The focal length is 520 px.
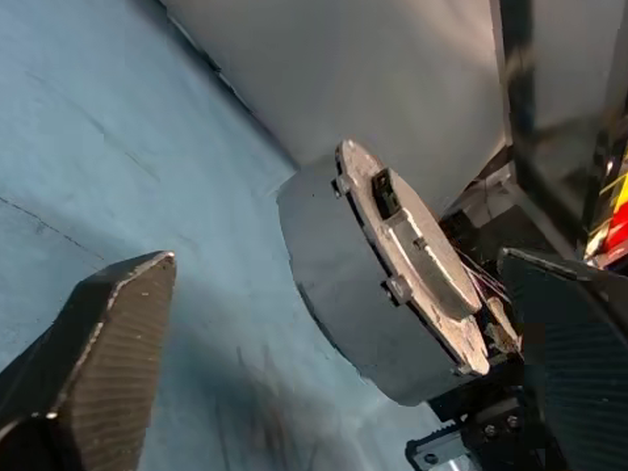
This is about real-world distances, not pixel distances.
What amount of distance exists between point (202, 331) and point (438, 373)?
104 millimetres

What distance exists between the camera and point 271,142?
2.190 ft

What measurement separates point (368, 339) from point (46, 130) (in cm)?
14.1

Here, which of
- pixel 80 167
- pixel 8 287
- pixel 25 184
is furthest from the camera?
pixel 80 167

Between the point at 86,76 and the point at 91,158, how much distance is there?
0.214 ft

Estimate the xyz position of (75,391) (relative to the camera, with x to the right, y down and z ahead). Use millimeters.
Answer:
(-29, 19, 61)

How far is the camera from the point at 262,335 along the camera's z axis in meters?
0.262

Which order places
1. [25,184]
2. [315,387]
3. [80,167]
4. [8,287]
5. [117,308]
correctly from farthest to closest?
1. [315,387]
2. [80,167]
3. [25,184]
4. [8,287]
5. [117,308]

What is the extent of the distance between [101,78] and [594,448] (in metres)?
0.268

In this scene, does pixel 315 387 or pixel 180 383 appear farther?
pixel 315 387

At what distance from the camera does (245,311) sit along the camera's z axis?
10.21 inches

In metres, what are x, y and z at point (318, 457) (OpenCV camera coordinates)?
(0.002, 0.102, 0.239)

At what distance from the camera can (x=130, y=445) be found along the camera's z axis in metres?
0.079

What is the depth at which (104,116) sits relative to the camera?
0.790ft

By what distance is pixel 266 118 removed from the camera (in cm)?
66.7

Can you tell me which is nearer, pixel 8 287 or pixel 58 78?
pixel 8 287

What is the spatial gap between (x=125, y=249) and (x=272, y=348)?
0.103m

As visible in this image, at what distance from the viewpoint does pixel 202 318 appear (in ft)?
0.710

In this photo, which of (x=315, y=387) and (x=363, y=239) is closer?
(x=363, y=239)

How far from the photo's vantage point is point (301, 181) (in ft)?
0.523

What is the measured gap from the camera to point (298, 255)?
0.145 metres

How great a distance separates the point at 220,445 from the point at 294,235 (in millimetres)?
81

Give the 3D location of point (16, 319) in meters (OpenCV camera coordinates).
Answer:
(-0.074, 0.021, 0.126)
